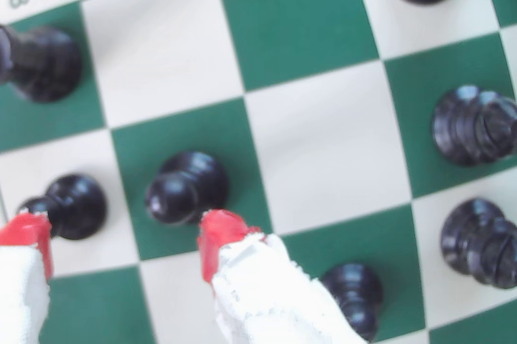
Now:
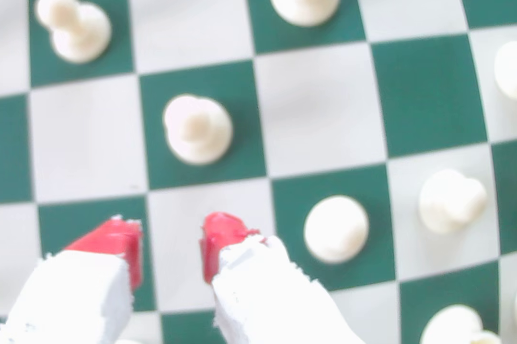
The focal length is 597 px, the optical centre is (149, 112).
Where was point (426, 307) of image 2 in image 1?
out of view
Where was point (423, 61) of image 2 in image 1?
out of view
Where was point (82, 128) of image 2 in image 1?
out of view
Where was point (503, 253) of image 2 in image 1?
out of view
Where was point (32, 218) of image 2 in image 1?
out of view
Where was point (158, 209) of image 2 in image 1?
out of view
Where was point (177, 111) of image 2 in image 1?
out of view
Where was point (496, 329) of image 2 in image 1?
out of view
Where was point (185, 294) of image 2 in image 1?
out of view
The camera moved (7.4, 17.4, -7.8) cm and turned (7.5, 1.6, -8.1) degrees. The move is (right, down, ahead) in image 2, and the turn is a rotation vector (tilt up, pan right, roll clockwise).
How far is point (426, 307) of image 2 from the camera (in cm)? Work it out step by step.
In image 1: out of view, so can't triangulate
Depth by eye: about 15.5 cm
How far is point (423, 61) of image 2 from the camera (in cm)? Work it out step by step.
In image 1: out of view, so can't triangulate
Depth by eye: about 17.0 cm
